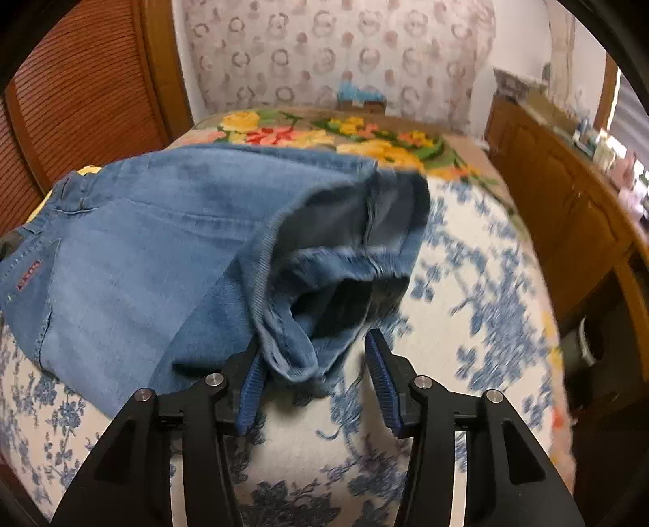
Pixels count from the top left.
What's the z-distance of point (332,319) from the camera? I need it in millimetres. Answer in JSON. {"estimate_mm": 126}
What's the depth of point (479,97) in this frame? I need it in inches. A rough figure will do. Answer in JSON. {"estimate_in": 49}
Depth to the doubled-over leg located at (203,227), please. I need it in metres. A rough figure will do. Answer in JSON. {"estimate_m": 0.16}
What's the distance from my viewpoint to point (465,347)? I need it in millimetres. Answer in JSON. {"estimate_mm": 125}
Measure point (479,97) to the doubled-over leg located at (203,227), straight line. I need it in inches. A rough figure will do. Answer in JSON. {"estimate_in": 82}
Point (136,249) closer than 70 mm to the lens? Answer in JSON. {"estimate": false}
